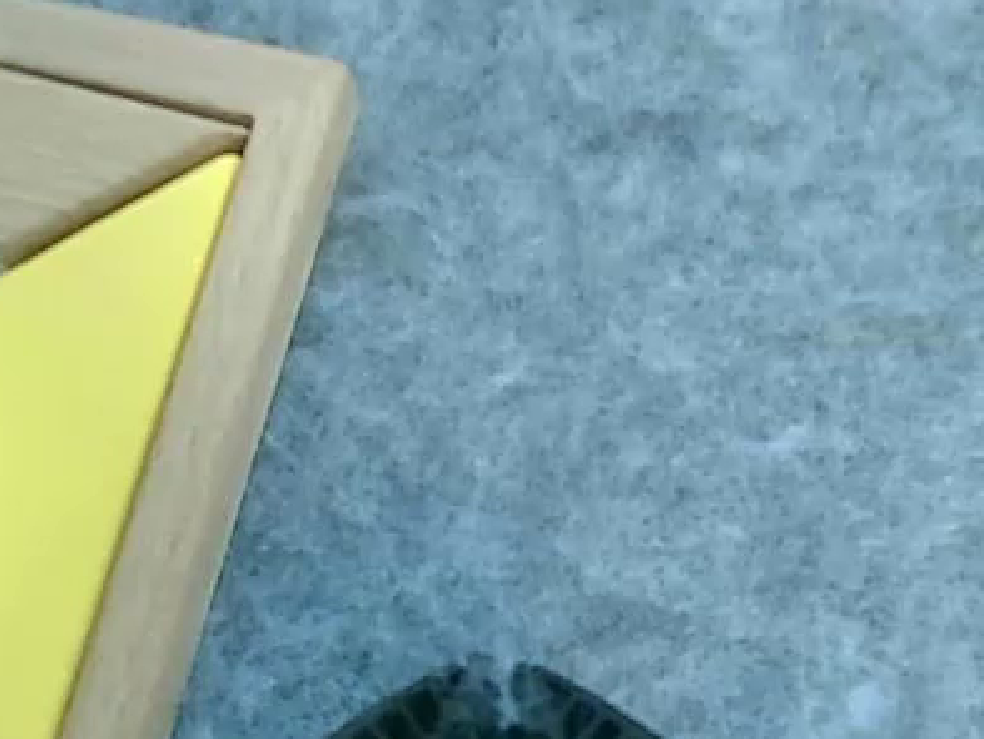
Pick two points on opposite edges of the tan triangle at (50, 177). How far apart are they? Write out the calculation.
Physical size ≈ 2.2 cm
Edge pixels: (34, 250), (72, 87)
Size in the image = √((72 - 34)² + (250 - 87)²) = 167 px
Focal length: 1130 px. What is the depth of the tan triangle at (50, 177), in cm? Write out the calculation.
Distance = focal length · physical size / size in the image = 1130 · 2.2 / 167 = 14.9 cm
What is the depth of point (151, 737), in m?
0.131
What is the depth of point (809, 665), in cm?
13.7
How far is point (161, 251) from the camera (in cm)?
13.9
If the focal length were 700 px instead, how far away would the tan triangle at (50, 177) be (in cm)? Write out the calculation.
Distance = focal length · physical size / size in the image = 700 · 2.2 / 167 = 9.2 cm
